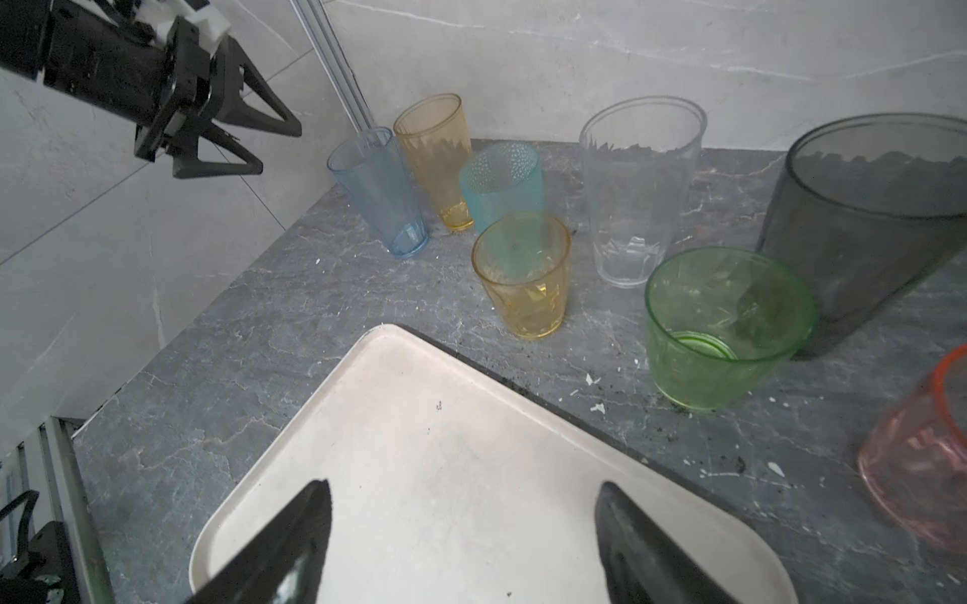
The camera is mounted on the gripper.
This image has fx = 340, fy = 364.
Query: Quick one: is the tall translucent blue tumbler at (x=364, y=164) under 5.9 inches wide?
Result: yes
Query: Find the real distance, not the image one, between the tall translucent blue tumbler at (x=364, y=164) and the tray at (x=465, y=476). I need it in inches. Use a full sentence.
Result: Going straight from the tall translucent blue tumbler at (x=364, y=164) to the tray at (x=465, y=476) covers 12.1 inches.
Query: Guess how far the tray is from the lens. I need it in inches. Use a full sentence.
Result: The distance between the lens and the tray is 10.9 inches.
